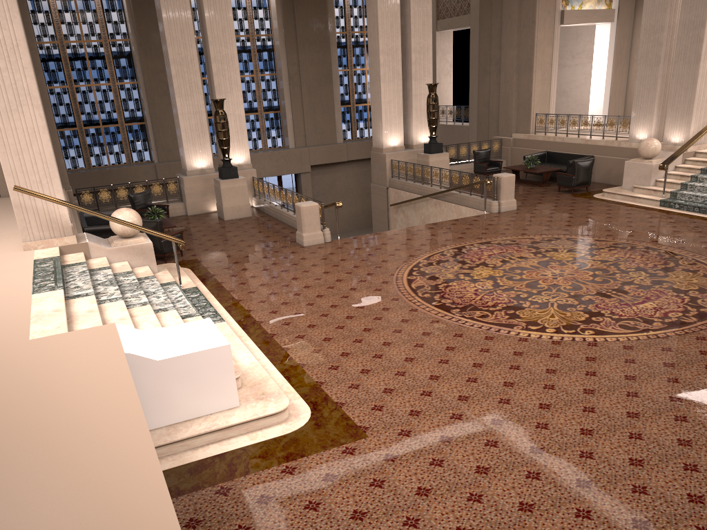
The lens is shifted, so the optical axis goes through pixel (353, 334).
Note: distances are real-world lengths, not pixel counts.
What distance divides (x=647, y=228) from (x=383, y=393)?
27.0 ft

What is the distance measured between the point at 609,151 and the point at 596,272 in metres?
8.34

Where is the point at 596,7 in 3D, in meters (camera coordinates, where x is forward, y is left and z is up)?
(19.68, -7.87, 10.58)

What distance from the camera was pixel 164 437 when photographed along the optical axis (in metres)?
5.49

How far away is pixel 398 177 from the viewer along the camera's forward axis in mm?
17695

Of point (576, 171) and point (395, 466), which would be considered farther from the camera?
point (576, 171)

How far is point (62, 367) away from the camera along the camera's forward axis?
199 inches

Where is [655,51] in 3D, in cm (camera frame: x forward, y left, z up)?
(1455, -723, 678)

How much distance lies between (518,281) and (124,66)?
1760cm

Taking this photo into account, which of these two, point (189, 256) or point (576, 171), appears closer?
point (189, 256)

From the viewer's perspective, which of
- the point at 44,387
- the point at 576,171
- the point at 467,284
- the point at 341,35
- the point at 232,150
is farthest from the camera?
the point at 341,35

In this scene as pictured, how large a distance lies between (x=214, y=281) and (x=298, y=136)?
14.9 meters

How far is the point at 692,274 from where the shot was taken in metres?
9.23

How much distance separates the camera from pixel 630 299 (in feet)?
27.6

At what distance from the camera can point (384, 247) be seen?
11.8 m

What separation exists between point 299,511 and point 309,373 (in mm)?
2384

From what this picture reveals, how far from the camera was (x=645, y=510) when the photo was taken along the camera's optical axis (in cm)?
444

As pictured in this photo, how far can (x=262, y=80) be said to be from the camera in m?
23.0

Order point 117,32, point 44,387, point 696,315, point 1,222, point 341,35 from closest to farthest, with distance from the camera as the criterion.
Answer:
point 44,387, point 696,315, point 1,222, point 117,32, point 341,35

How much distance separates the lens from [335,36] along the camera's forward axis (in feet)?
75.5

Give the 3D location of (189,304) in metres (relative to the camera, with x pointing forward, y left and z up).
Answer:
(8.39, 2.26, 0.42)

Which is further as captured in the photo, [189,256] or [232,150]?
[232,150]

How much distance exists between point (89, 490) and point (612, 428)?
14.2 ft
